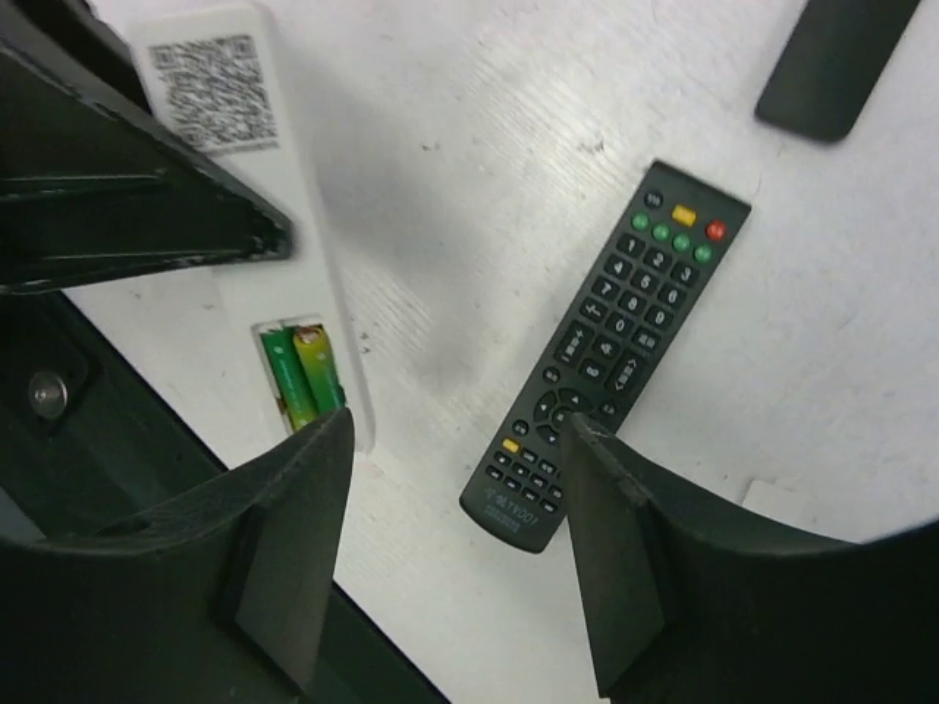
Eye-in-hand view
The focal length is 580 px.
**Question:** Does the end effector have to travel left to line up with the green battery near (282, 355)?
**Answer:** yes

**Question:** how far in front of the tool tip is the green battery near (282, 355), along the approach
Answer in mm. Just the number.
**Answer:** 39

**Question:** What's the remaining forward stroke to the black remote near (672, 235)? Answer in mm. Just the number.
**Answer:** 115

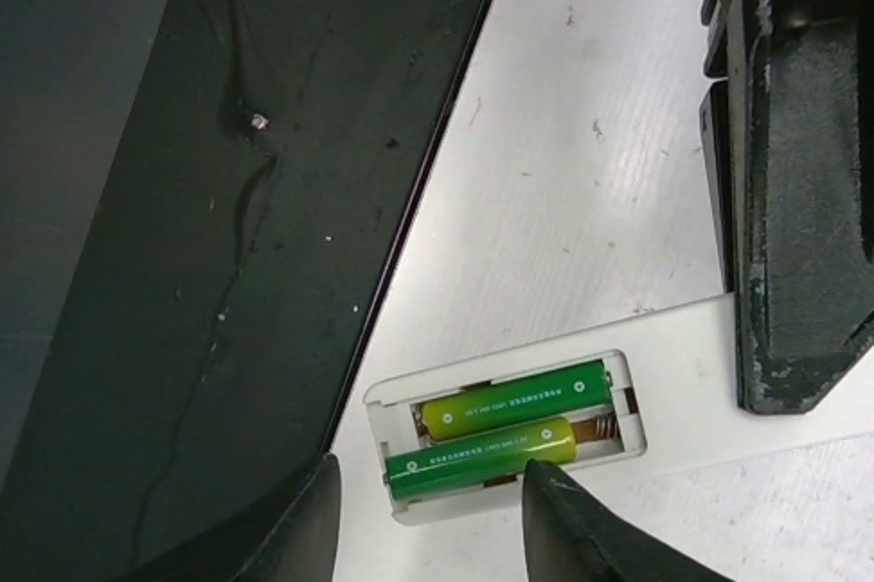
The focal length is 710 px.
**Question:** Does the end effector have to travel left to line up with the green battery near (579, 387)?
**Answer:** no

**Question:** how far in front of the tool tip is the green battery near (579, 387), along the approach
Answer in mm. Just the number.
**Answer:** 19

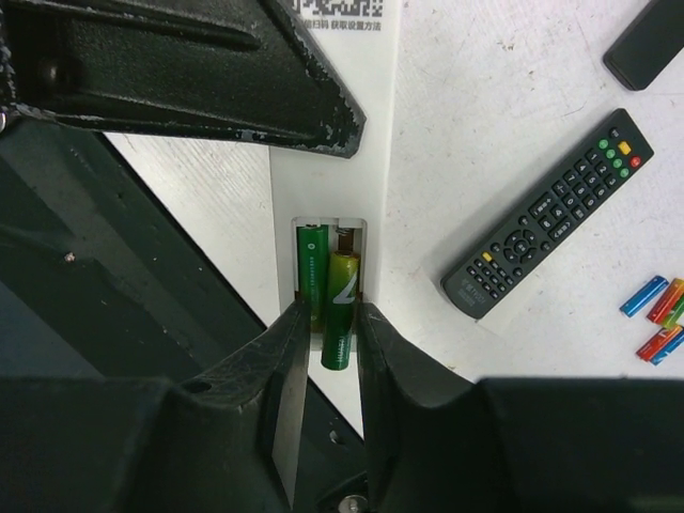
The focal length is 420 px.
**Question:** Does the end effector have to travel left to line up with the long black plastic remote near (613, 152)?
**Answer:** no

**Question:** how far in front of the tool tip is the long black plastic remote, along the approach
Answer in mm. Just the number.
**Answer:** 171

